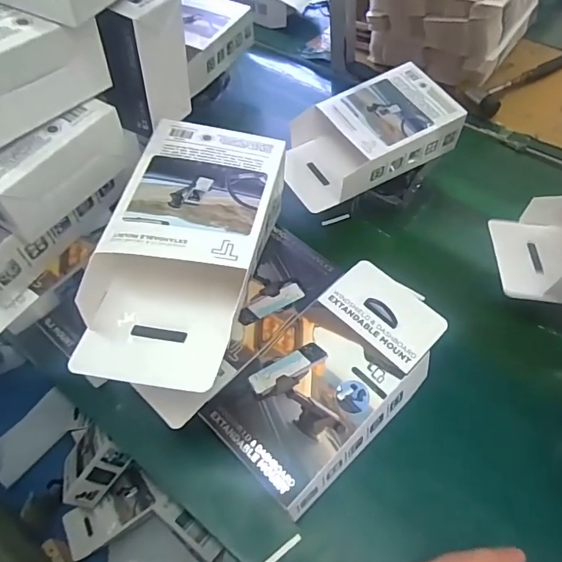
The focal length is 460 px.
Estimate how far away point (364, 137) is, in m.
0.63
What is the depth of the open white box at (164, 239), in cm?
43.5
